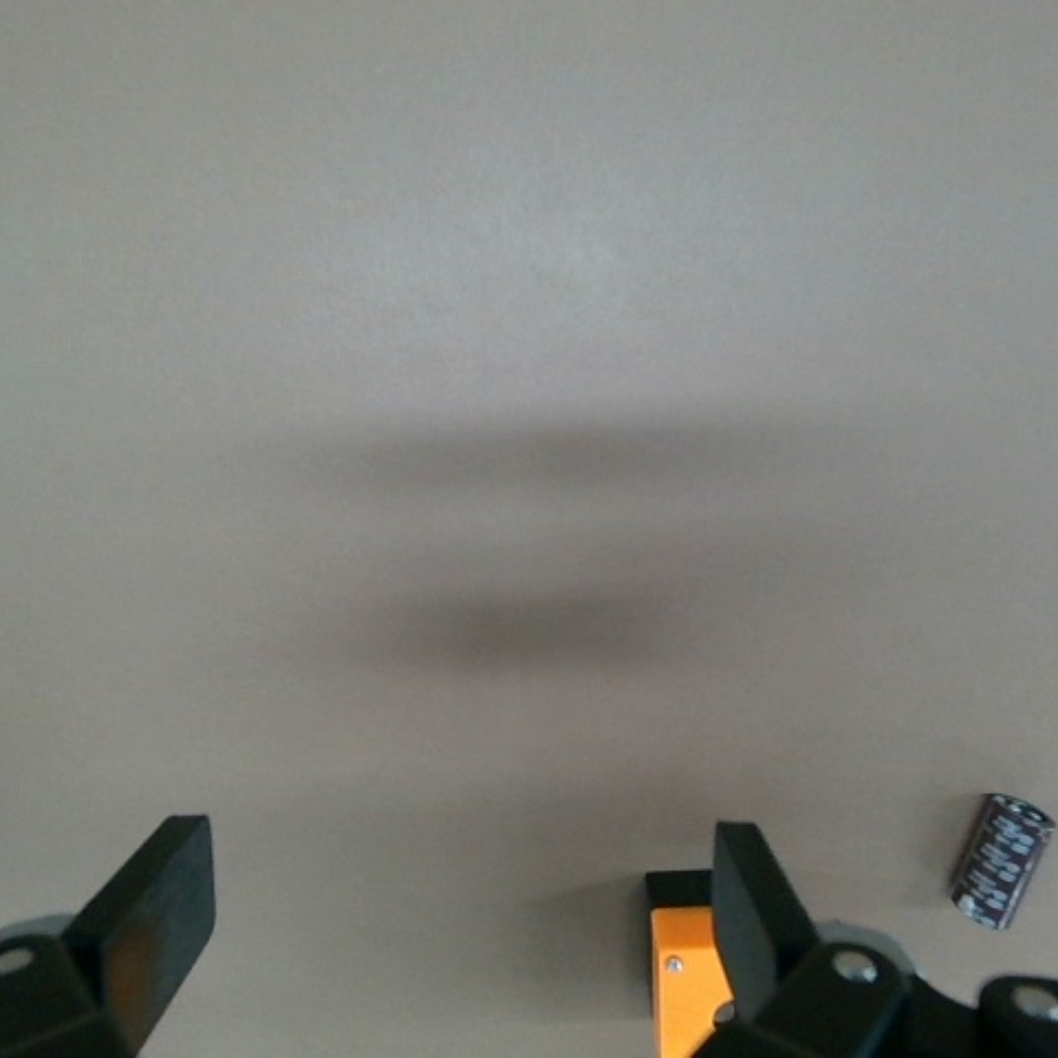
i need the depth for the small black component
Answer in a sentence.
The z-distance from the camera to the small black component is 42.7 cm.

Camera distance of the orange cube? Answer in a sentence.
The orange cube is at a depth of 40.4 cm.

Need the small black component's length. Answer in a sentence.
The longest measurement of the small black component is around 6.6 cm.

